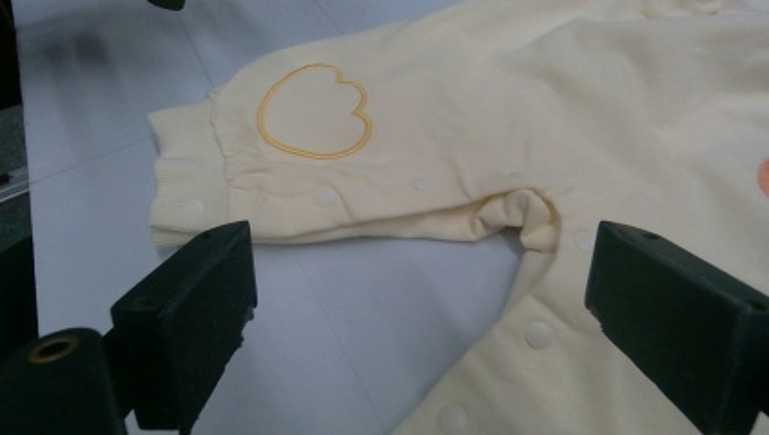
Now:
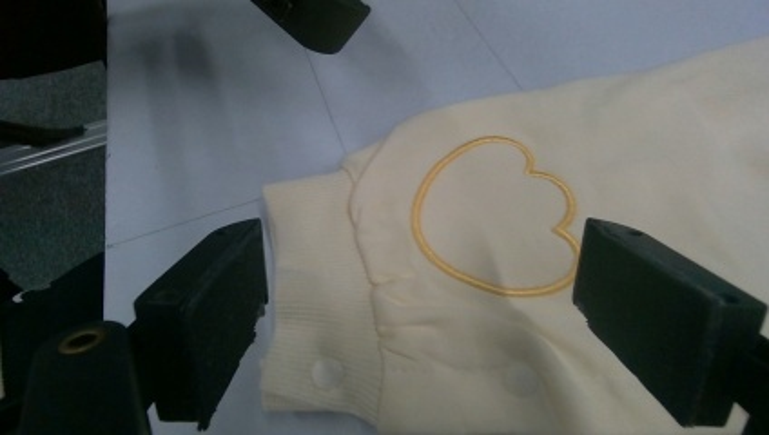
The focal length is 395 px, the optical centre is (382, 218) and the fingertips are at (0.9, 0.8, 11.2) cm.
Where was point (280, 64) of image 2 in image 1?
[166, 47]
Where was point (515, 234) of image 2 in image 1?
[328, 120]
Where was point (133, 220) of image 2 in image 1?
[51, 164]
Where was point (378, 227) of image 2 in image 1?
[228, 124]
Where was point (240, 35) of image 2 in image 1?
[132, 31]
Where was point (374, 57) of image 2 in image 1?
[240, 33]
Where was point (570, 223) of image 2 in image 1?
[363, 108]
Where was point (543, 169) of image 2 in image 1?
[347, 79]
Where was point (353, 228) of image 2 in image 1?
[213, 128]
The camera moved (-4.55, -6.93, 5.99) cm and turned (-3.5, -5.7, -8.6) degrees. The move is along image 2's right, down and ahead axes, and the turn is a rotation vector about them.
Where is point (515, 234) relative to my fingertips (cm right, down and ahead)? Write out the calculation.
Same point in image 1: (328, 120)
Lens distortion: small
Without the rotation = (328, 120) rotated by (3.5, 5.7, 8.6) degrees = (384, 91)
Parallax in y = 91 - 234 = -143 px
Pixels from centre = 91 - 218 = -127 px
Depth = (focal length * move down - pixels from centre * move ahead) / parallax = (395 * (-6.93) - (-127) * 5.99) / (-143) = (-2737.35 - (-760.73)) / (-143) = -1976.62 / (-143) = 13.8 cm
Right of the camera = (x - centre x) * depth / focal length = (515 - 382) * 13.8 / 395 = 4.6 cm
Down from the camera = (y - centre y) * depth / focal length = (234 - 218) * 13.8 / 395 = 0.6 cm
From the fingertips = (right, down, depth) - fingertips = (4.6, 0.6, 13.8) - (0.9, 0.8, 11.2) = (3.7, -0.2, 2.6) cm
Between the fingers? no
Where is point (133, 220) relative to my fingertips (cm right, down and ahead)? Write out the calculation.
Same point in image 1: (51, 164)
Lens distortion: small
Without the rotation = (51, 164) rotated by (3.5, 5.7, 8.6) degrees = (121, 101)
Parallax in y = 101 - 220 = -119 px
Pixels from centre = 101 - 218 = -117 px
Depth = (focal length * move down - pixels from centre * move ahead) / parallax = (395 * (-6.93) - (-117) * 5.99) / (-119) = (-2737.35 - (-700.83)) / (-119) = -2036.52 / (-119) = 17.1 cm
Right of the camera = (x - centre x) * depth / focal length = (133 - 382) * 17.1 / 395 = -10.8 cm
Down from the camera = (y - centre y) * depth / focal length = (220 - 218) * 17.1 / 395 = 0.1 cm
From the fingertips = (right, down, depth) - fingertips = (-10.8, 0.1, 17.1) - (0.9, 0.8, 11.2) = (-11.7, -0.7, 5.9) cm
Between the fingers? no
